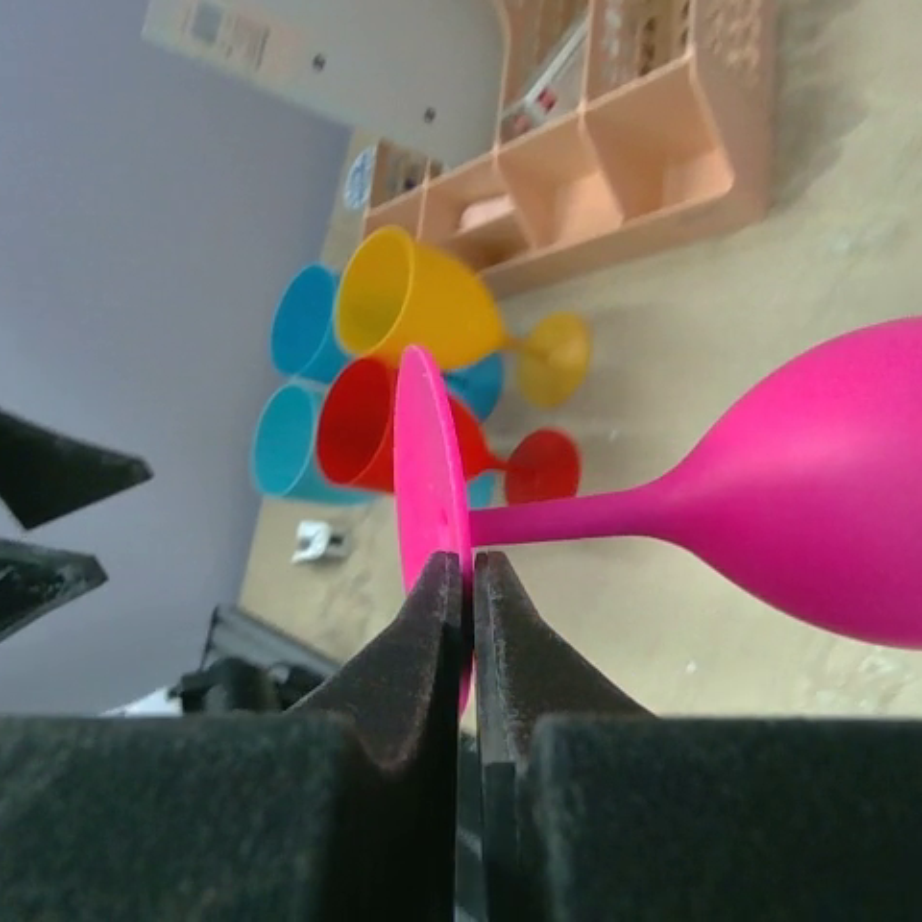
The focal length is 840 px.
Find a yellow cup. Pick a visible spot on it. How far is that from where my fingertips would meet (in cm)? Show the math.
Where the fingertips would meet: pixel (469, 560), depth: about 15.0 cm
Yellow cup: pixel (413, 298), depth: about 49.3 cm
Forward = object depth - fingertip depth = 49.3 - 15.0 = 34.3 cm
Right of the fingertips: about -3.6 cm
Down from the fingertips: about -11.9 cm
Total distance = sqrt(forward^2 + right^2 + down^2) = sqrt(34.3^2 + (-3.6)^2 + (-11.9)^2) = 36.5 cm
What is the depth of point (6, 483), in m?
0.43
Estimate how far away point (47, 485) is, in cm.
43.0
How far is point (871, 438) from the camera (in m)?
0.16
